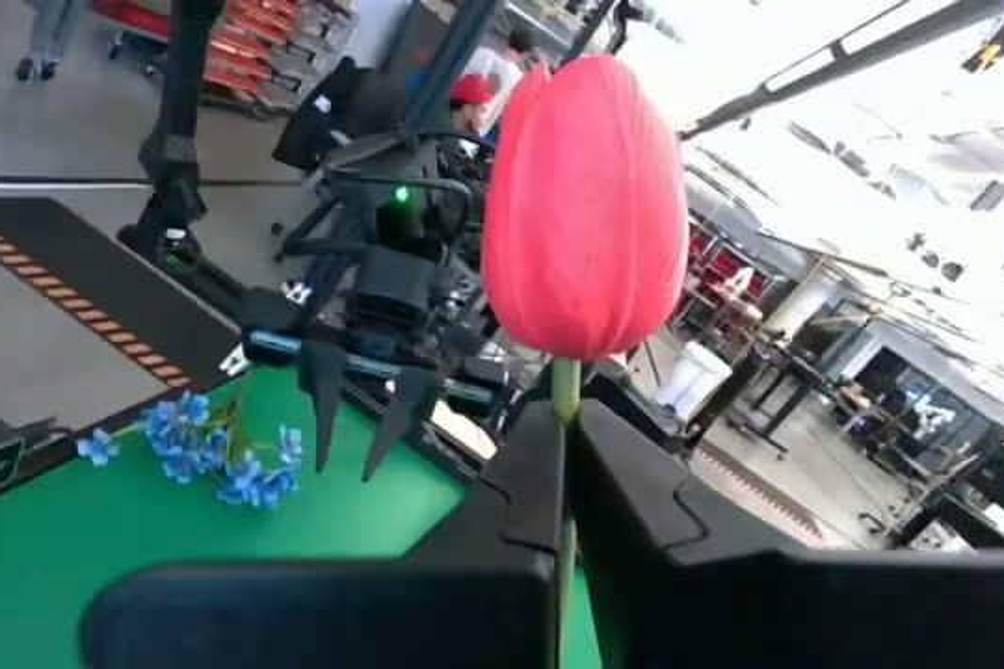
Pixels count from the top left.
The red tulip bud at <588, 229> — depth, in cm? 8.7cm
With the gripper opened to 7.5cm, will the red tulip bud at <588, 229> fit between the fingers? yes
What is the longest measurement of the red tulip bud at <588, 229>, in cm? 4.5cm
